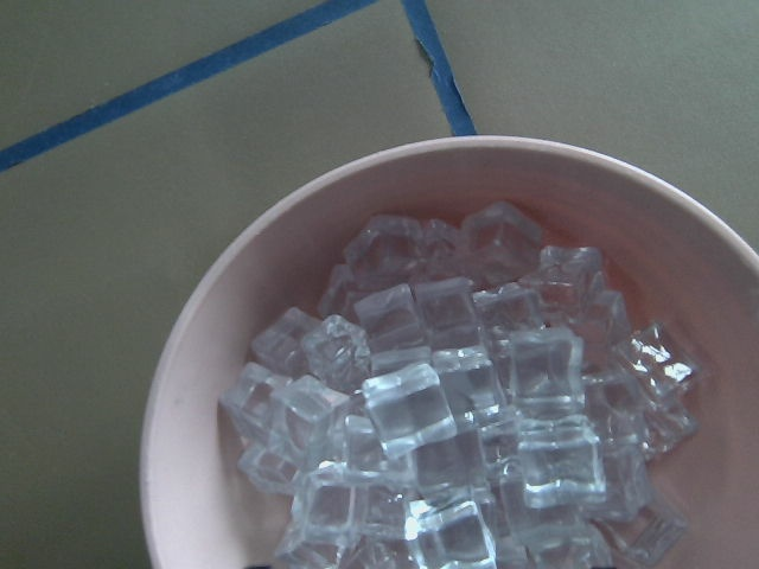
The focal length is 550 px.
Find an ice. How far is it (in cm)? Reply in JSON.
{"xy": [407, 406], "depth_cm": 17.5}
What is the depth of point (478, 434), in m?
0.190
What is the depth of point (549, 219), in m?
0.202
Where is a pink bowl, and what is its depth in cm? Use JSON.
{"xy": [686, 273], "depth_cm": 17.7}
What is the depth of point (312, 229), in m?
0.185
